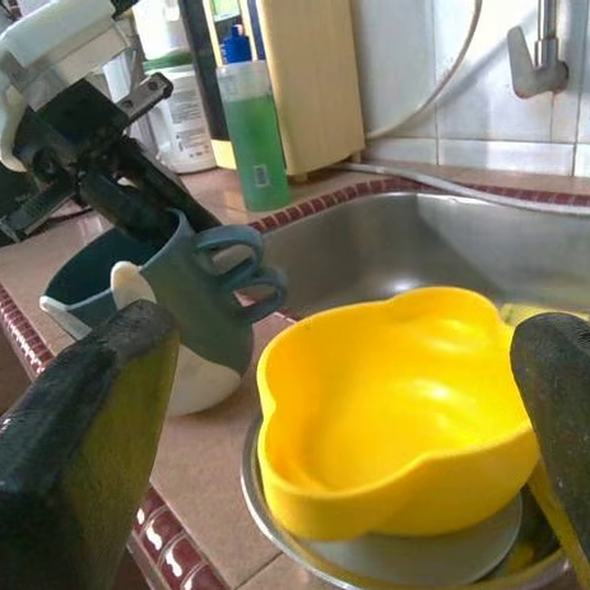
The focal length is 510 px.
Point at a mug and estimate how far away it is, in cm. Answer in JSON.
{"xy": [117, 270], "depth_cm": 21.8}
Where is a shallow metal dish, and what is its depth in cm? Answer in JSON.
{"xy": [534, 561], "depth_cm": 16.1}
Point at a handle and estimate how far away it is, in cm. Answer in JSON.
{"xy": [214, 238], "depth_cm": 25.1}
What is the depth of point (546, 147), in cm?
60.1
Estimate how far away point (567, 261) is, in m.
0.54
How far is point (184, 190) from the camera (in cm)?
28.0
